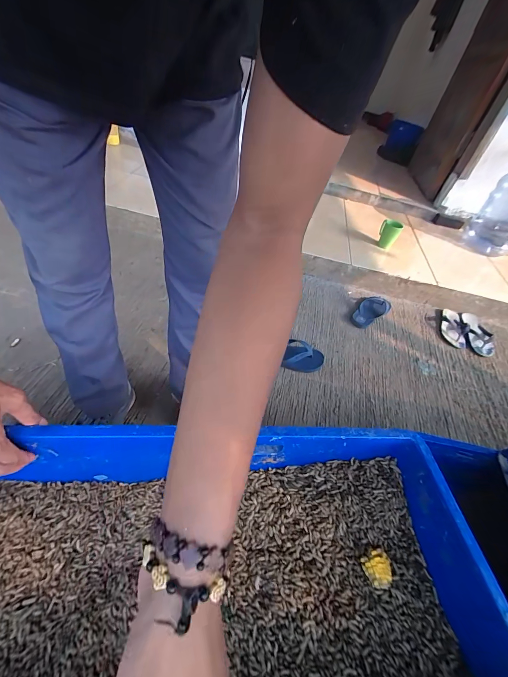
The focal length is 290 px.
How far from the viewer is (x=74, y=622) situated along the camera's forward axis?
36.8cm

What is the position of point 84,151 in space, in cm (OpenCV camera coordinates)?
(-24.4, -26.9, 42.2)

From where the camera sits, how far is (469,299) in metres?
1.305

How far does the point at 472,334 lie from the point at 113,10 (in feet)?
4.728

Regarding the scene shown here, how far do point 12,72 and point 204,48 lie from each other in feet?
0.711

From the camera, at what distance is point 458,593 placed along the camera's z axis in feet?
1.210

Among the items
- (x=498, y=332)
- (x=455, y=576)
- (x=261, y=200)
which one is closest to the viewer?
(x=261, y=200)

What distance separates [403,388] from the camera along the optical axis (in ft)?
3.331

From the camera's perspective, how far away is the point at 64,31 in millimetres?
312

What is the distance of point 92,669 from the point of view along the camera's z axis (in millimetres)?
334

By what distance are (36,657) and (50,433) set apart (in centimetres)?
25.5

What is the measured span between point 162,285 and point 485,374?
1.311 meters

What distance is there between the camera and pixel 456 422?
0.944 m

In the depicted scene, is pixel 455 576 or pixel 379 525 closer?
pixel 455 576

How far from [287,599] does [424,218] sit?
2073mm

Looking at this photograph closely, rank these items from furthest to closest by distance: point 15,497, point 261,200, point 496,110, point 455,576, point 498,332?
point 496,110
point 498,332
point 15,497
point 455,576
point 261,200

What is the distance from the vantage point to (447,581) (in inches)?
15.12

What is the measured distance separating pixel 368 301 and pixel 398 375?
1.264 feet

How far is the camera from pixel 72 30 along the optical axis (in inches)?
12.33

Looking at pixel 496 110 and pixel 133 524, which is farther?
pixel 496 110

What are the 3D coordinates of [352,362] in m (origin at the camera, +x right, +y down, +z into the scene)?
(0.356, 0.086, 1.063)

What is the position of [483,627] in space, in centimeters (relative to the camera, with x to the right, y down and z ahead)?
(26.2, 33.0, 33.5)

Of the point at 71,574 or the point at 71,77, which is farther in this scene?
the point at 71,574
